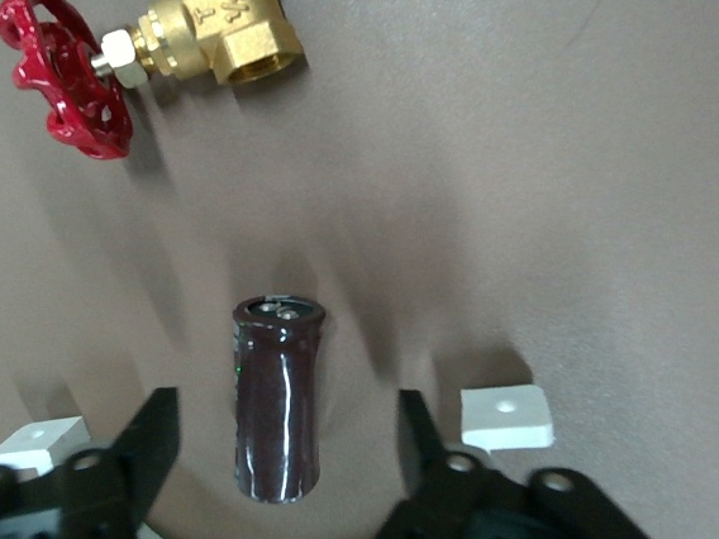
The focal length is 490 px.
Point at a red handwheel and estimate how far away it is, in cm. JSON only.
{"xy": [90, 120], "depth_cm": 13.6}
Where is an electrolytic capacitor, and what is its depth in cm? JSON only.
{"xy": [279, 333], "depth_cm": 14.6}
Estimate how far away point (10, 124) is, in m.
0.182
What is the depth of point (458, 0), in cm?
14.3
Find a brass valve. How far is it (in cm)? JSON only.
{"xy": [228, 27], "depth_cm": 13.6}
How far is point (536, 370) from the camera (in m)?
0.161
